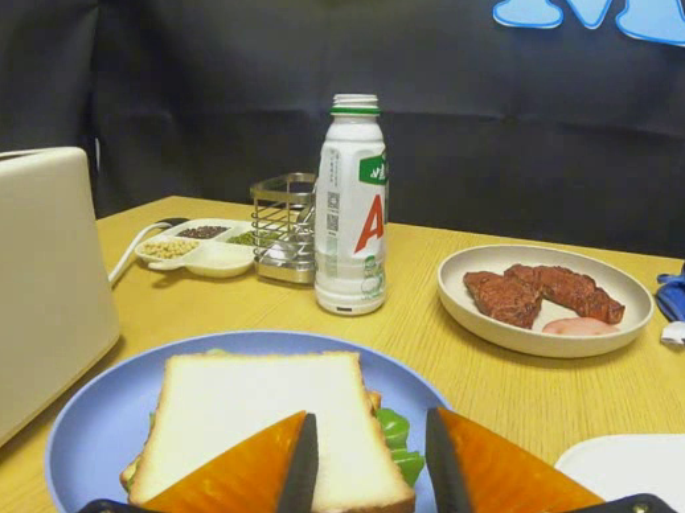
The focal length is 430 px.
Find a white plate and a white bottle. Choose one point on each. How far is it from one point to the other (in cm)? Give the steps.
White plate: at (484, 258), depth ≈ 45.7 cm
White bottle: at (355, 146), depth ≈ 32.5 cm
Gap in the image plane ≈ 17.7 cm
Depth gap = 45.7 - 32.5 = 13.2 cm
Distance = sqrt(gap in the image plane^2 + depth gap^2) = sqrt(17.7^2 + 13.2^2) = 22.1 cm
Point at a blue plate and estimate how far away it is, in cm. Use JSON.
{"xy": [95, 439], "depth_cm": 16.2}
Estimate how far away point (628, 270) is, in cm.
49.0
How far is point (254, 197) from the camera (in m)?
0.418
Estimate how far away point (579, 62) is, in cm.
56.6
